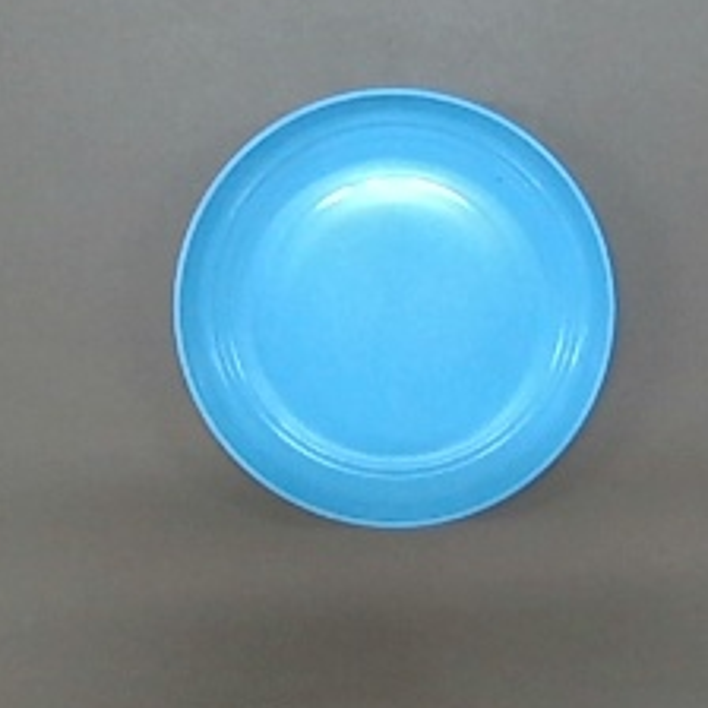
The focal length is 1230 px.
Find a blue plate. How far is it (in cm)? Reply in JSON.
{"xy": [393, 308], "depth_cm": 56.6}
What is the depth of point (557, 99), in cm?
56.1
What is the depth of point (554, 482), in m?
0.580
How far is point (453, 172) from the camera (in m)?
0.557
